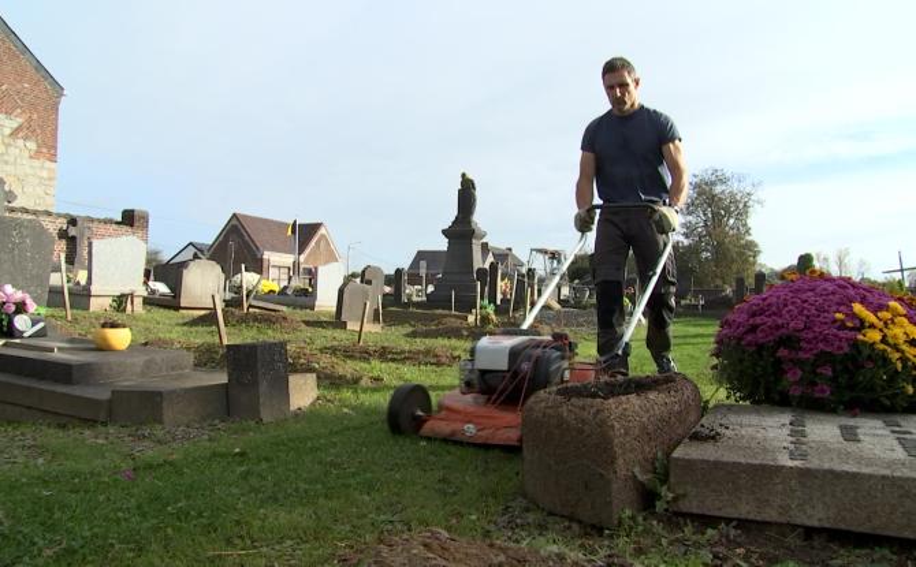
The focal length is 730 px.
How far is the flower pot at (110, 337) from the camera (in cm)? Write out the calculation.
Opposite edges: (93, 339), (132, 338)
Real size ~ 34.7 cm
Size in pixels = sqrt((132 - 93)**2 + (339 - 338)**2) = 39 px
Distance = focal length * real size / size in pixels = 730 * 34.7 / 39 = 649.5 cm
